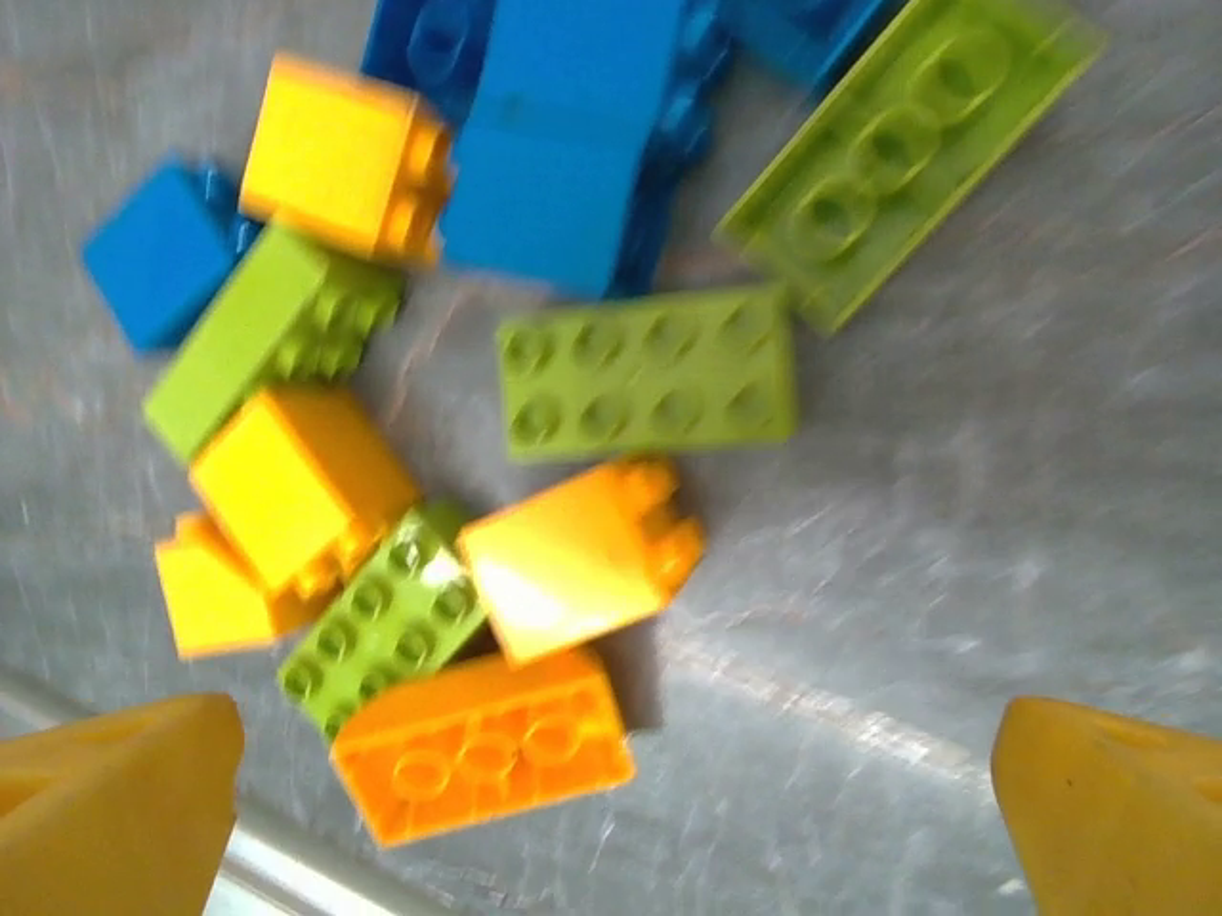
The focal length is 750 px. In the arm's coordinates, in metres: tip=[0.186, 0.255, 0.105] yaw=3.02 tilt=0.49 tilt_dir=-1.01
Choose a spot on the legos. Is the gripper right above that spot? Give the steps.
Legos: pixel (646, 373)
Where the gripper would land: (739, 572)
Gap right in the image ~ -0.017 m
Gap up in the image ~ 0.046 m
Image right, in the arm's axes = (cos(yaw), sin(yaw)) = (cos(3.02), sin(3.02)) = (-0.993, 0.121)
Image up, in the arm's axes = (-sin(yaw), cos(yaw)) = (-0.121, -0.993)
Move = gap right * image right + gap up * image up = -0.017 * (-0.993, 0.121) + 0.046 * (-0.121, -0.993) = (0.011, -0.048) m
New position = tip + move = (0.186, 0.255) + (0.011, -0.048) = (0.197, 0.207) m
Distance to move = sqrt(0.011**2 + (-0.048)**2) = 0.049 m
Lined up (within 0.02 m)? 0.049 >= 0.02, so no
